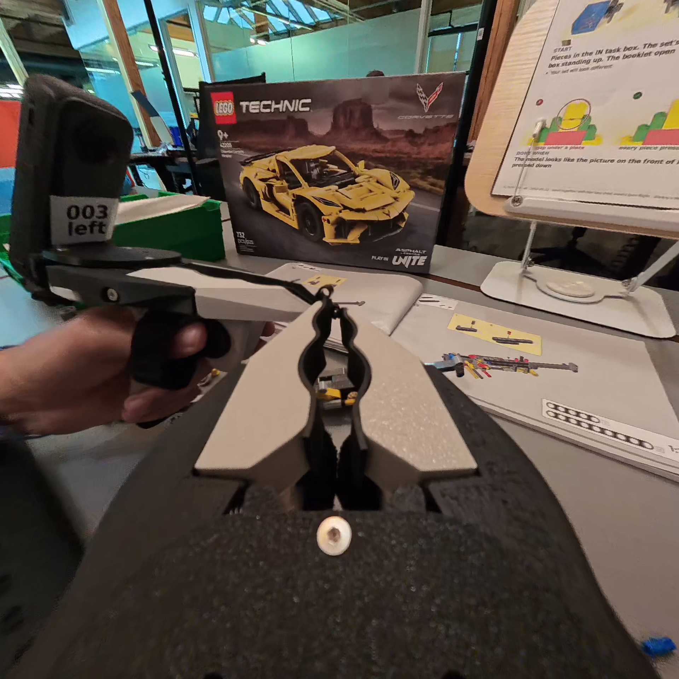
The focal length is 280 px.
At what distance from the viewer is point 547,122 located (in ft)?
1.088

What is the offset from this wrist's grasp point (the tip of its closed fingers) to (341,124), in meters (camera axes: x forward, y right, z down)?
(0.262, 0.004, -0.297)

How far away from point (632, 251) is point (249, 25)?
5.897 meters

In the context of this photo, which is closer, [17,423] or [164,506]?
[164,506]

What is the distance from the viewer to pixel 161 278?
14.6 cm

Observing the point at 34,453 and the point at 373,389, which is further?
the point at 34,453

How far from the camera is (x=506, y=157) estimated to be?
0.357 m

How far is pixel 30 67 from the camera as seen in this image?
185.85 inches

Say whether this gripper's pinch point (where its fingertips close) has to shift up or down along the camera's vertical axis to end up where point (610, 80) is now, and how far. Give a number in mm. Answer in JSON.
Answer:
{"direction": "up", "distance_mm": 257}

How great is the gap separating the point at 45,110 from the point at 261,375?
17.3cm

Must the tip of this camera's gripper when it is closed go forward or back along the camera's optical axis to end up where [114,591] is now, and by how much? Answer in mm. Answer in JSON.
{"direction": "back", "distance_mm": 106}

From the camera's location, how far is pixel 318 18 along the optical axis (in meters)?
3.808

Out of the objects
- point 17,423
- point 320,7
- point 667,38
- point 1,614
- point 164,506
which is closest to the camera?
point 164,506

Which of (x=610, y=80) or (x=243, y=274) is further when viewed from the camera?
(x=610, y=80)

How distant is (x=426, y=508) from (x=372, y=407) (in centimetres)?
2.7

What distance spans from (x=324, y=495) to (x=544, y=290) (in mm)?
438

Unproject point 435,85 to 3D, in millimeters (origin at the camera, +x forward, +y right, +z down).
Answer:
(363, 122, -324)

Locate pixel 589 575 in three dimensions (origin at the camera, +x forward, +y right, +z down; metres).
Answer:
(0.048, 0.042, 0.040)

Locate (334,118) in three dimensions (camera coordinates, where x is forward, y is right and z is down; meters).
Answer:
(0.413, -0.007, -0.320)

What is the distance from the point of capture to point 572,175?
32.3 centimetres

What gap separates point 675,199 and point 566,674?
0.429m

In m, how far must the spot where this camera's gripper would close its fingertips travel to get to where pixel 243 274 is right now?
0.075

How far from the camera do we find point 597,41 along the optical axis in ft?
0.988

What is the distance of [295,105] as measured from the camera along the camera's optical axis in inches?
16.48

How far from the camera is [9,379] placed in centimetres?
16.2

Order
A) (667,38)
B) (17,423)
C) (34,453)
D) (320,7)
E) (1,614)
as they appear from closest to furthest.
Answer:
(1,614), (17,423), (34,453), (667,38), (320,7)

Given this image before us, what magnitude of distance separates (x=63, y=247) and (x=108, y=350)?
6.9 cm
